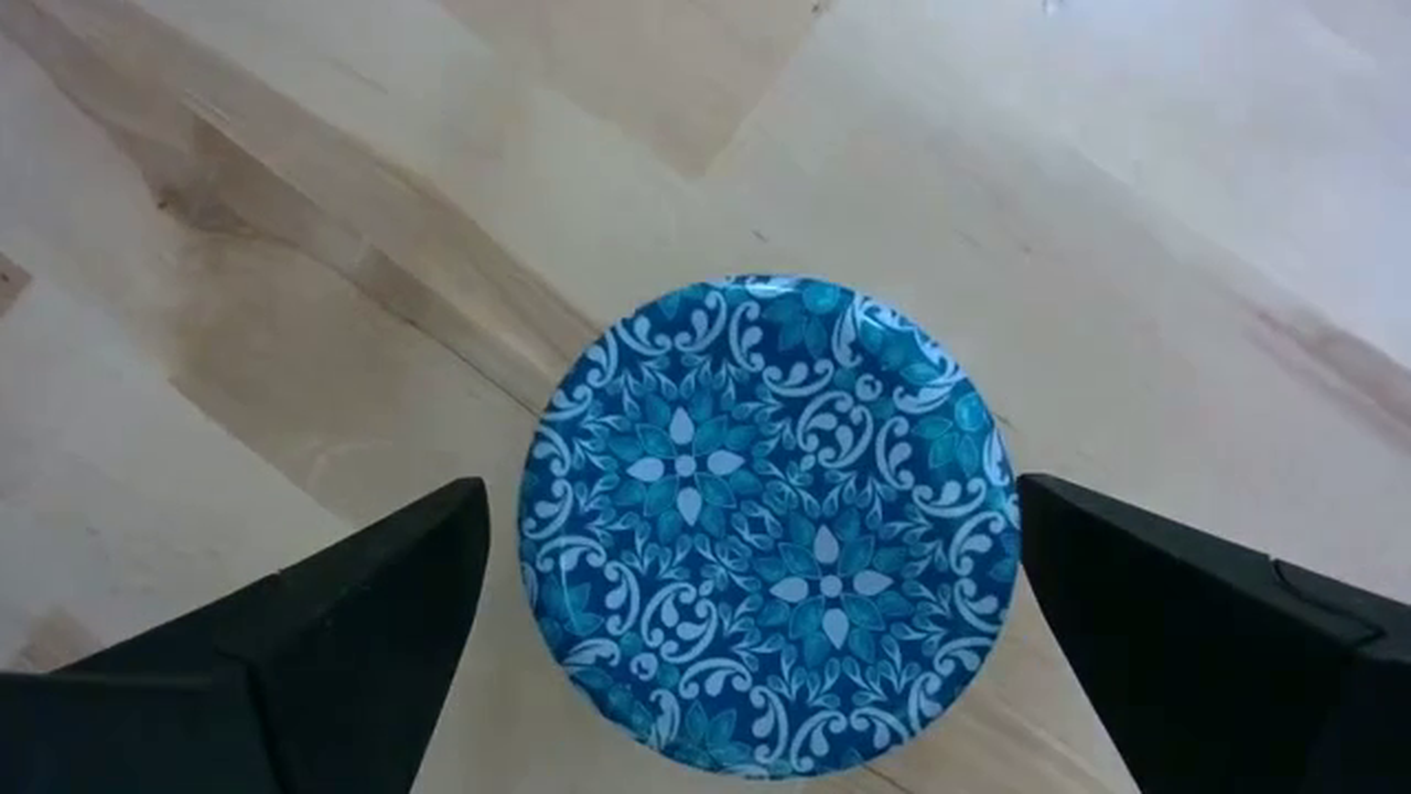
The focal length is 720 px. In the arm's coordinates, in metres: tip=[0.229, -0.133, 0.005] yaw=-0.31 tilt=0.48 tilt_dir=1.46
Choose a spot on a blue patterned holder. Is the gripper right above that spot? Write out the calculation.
Blue patterned holder: at (772, 503)
Where the gripper would land: (772, 521)
Gap right in the image ≈ 0.001 m
Gap up in the image ≈ 0.004 m
Image right, in the arm's axes = (cos(yaw), sin(yaw)) = (cos(-0.31), sin(-0.31)) = (0.952, -0.305)
Image up, in the arm's axes = (-sin(yaw), cos(yaw)) = (0.305, 0.952)
Move = gap right * image right + gap up * image up = 0.001 * (0.952, -0.305) + 0.004 * (0.305, 0.952) = (0.002, 0.004) m
Goal = tip + move = (0.229, -0.133) + (0.002, 0.004) = (0.231, -0.129) m
Length of the move = sqrt(0.002^2 + 0.004^2) = 0.004 m
Lined up (within 0.02 m)? 0.004 < 0.02, so yes
